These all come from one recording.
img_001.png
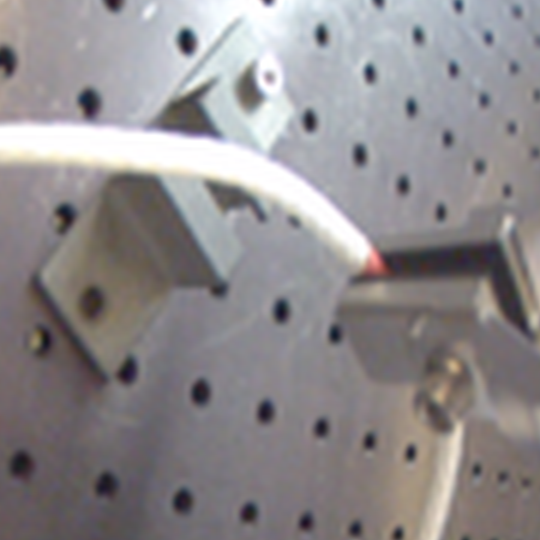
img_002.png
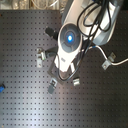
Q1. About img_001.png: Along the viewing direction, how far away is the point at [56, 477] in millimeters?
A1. 150 millimeters

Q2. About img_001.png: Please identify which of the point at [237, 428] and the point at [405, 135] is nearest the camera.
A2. the point at [237, 428]

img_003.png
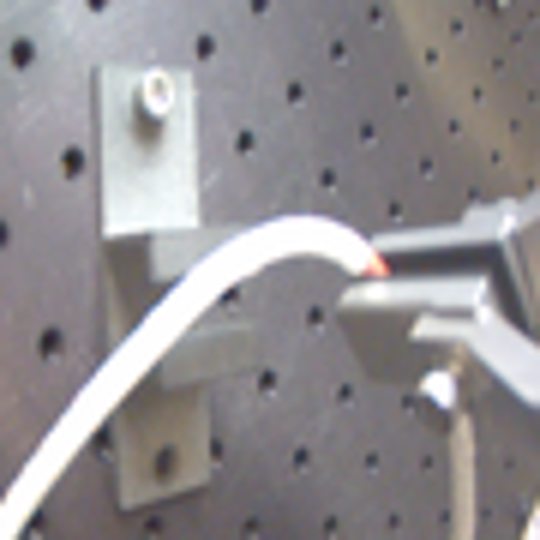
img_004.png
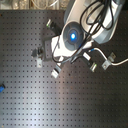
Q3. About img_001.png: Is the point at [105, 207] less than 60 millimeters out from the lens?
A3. no

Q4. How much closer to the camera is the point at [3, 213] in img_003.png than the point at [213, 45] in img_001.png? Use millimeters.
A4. 42 millimeters

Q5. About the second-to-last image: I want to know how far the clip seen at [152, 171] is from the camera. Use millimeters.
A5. 160 millimeters

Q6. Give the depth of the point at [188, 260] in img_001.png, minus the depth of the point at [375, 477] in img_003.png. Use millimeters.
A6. -65 millimeters

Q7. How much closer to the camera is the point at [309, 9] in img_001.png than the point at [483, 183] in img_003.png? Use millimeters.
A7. 61 millimeters

